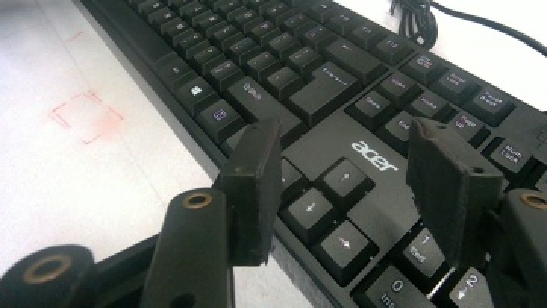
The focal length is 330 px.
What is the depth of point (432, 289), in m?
0.110
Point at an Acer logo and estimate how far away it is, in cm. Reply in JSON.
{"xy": [359, 146], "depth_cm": 14.9}
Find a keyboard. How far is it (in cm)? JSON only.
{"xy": [249, 52], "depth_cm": 19.0}
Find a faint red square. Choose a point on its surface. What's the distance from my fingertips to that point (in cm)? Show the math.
Where the fingertips would meet: at (342, 144), depth ≈ 11.2 cm
Faint red square: at (84, 114), depth ≈ 19.4 cm
Forward = object depth - fingertip depth = 19.4 - 11.2 = 8.2 cm
Right of the fingertips ≈ -14.7 cm
Down from the fingertips ≈ -1.3 cm
Straight-line distance = sqrt(forward^2 + right^2 + down^2) = sqrt(8.2^2 + (-14.7)^2 + (-1.3)^2) = 16.9 cm
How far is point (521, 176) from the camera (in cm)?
13.3
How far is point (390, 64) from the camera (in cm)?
17.9
